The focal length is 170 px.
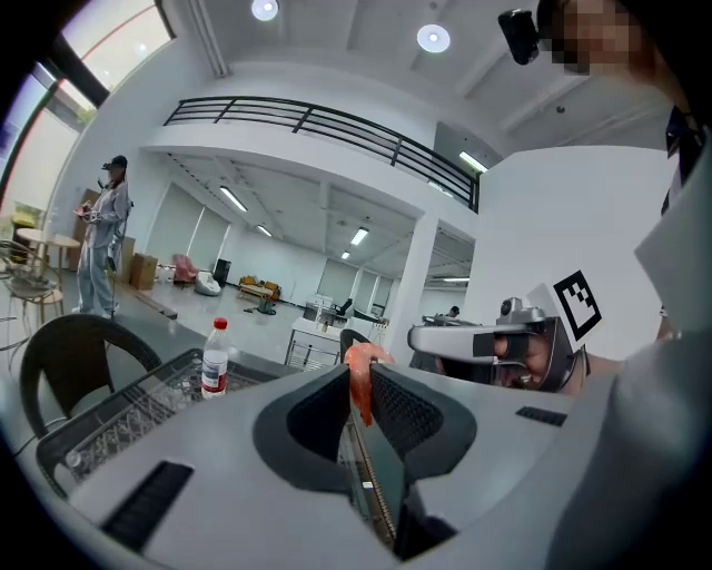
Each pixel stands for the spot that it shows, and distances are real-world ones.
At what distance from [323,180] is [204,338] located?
2441 mm

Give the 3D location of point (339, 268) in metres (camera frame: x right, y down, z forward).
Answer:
(-0.538, -0.486, 5.754)

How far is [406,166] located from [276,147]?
5.603 ft

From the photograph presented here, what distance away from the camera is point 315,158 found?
5.429 feet

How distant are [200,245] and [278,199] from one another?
3.044m

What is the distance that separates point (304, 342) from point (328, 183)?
199.2 cm

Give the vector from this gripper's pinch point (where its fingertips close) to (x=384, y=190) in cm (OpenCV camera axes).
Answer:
(32.6, -112.1, 169.4)

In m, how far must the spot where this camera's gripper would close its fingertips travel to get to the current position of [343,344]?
1.277

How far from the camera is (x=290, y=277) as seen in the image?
5.522m

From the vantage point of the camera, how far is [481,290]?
5.942 ft

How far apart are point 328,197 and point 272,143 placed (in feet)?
3.725

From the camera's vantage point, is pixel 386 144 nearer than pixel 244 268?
Yes

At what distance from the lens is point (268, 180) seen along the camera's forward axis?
2497mm

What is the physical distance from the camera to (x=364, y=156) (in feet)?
5.704

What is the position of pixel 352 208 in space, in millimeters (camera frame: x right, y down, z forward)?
(-61, -1318, 2853)

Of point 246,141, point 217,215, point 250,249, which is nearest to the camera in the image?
point 246,141

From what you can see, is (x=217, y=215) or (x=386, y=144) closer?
(x=386, y=144)

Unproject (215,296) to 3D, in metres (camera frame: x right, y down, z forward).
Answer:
(-3.622, 0.355, 3.632)

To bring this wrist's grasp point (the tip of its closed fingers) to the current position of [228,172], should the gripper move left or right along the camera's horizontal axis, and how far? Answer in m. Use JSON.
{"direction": "left", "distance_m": 2.077}

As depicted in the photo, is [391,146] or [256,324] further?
[256,324]

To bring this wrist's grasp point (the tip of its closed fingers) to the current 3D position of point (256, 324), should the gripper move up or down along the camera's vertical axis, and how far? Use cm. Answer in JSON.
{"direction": "down", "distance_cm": 78.2}

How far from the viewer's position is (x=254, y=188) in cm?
282.9

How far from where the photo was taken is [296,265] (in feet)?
18.137

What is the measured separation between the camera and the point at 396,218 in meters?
2.721

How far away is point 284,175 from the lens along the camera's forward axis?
7.440 ft

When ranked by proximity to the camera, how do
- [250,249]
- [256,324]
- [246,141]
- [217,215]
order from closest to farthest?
[246,141] < [256,324] < [217,215] < [250,249]

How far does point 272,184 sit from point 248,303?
3.234 m
